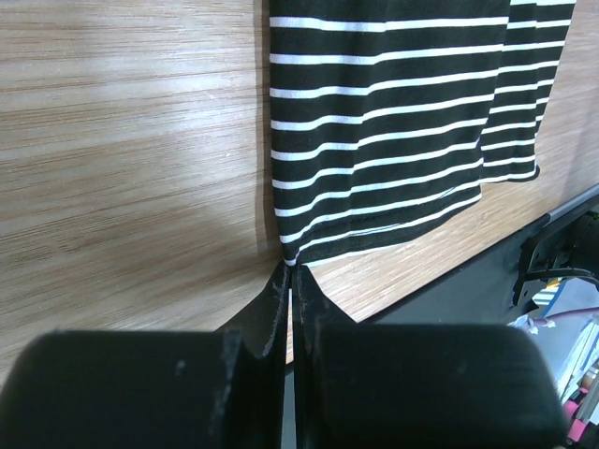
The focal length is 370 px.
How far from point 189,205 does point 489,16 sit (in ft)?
0.493

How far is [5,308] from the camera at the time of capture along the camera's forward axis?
96mm

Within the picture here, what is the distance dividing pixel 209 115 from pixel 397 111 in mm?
81

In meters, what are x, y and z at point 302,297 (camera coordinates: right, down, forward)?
(0.001, 0.020, 0.105)

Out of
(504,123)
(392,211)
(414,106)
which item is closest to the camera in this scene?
(414,106)

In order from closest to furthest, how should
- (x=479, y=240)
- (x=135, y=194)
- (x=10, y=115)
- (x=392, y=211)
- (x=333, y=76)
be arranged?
(x=10, y=115)
(x=135, y=194)
(x=333, y=76)
(x=392, y=211)
(x=479, y=240)

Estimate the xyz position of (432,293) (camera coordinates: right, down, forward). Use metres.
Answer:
(0.085, 0.043, 0.236)

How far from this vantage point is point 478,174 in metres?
0.211

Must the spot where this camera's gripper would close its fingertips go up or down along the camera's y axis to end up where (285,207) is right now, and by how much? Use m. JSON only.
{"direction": "up", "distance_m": 0.025}

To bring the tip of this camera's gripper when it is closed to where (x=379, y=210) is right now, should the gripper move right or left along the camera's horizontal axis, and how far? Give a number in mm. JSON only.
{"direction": "right", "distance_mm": 40}

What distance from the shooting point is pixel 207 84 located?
0.350 ft

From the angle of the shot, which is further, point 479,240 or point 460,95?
point 479,240

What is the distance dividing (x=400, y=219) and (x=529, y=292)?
0.236 meters

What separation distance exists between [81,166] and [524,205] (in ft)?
0.976

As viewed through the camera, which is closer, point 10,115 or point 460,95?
point 10,115

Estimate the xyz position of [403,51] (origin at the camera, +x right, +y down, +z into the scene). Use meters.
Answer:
(0.040, -0.068, 0.141)

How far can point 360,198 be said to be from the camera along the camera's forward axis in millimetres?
162

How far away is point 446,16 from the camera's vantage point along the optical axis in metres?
0.144

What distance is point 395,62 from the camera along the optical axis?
0.463 feet

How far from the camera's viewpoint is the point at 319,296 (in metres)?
0.106

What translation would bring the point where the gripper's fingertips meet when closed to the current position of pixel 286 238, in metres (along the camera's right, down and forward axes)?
(-0.002, -0.013, -0.008)

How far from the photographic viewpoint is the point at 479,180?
216 millimetres

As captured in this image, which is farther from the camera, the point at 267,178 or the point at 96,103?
the point at 267,178

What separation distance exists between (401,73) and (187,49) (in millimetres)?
86

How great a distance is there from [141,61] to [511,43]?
17.9 cm

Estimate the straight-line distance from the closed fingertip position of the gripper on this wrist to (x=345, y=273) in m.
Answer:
0.039

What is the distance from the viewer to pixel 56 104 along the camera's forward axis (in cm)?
8.7
